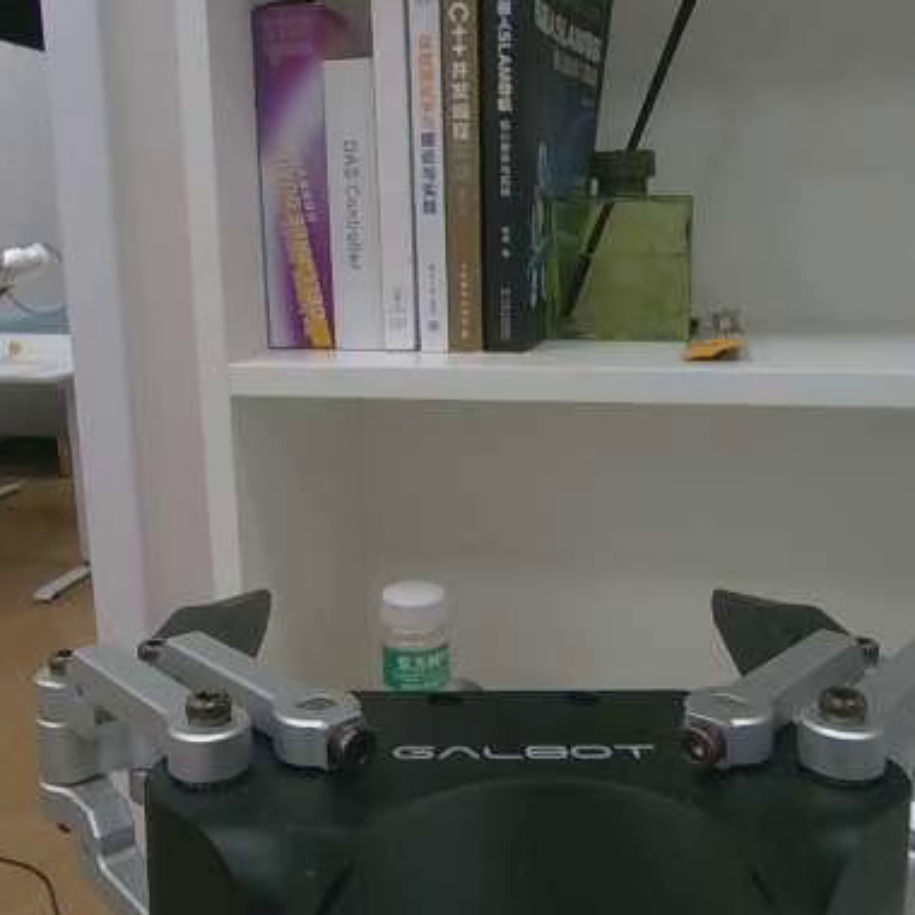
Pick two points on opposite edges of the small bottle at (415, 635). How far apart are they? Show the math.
Actual span ≈ 3.9 cm
Edges: (384, 635), (449, 635)
Span in pixels = 449 - 384 = 65 px
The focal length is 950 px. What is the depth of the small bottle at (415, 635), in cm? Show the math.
Depth = focal length · actual span / span in pixels = 950 · 3.9 / 65 = 57.0 cm
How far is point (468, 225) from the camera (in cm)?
54.1
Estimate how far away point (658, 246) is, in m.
0.577
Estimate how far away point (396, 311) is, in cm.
56.0
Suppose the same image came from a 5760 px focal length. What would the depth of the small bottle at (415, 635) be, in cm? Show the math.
Depth = focal length · actual span / span in pixels = 5760 · 3.9 / 65 = 345.6 cm
